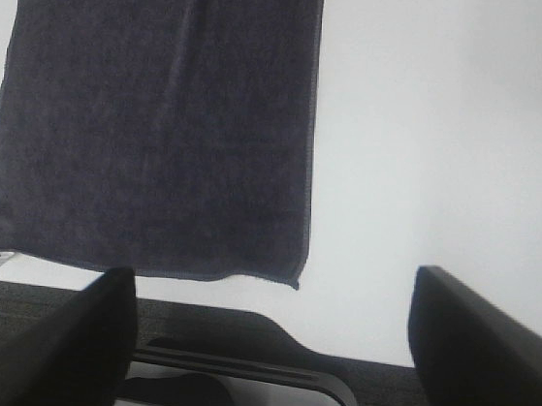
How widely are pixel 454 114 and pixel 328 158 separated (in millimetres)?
104

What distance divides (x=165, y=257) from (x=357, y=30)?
252 millimetres

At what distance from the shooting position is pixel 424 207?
377 mm

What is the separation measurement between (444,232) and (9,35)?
1.462 ft

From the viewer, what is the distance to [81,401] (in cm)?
9.2

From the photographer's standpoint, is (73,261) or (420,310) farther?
(73,261)

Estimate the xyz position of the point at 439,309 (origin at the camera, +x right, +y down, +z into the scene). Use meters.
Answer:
(0.035, 0.022, 0.104)

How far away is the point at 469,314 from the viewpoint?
0.094 m

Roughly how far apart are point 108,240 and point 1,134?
155 mm

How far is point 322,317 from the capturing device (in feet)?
1.268

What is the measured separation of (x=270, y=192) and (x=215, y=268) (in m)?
0.078

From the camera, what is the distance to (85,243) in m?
0.436

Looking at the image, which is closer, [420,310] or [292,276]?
[420,310]

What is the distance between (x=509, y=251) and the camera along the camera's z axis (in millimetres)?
361

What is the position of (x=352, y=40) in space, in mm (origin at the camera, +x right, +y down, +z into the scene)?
(68, -137, 401)

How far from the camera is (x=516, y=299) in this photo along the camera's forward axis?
35.7 cm

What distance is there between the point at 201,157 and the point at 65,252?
14.9 centimetres

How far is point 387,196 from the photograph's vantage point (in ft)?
1.260

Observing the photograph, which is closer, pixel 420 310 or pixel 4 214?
pixel 420 310

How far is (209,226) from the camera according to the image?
1.355ft

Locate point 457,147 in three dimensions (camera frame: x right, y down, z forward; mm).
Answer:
(144, -43, 376)
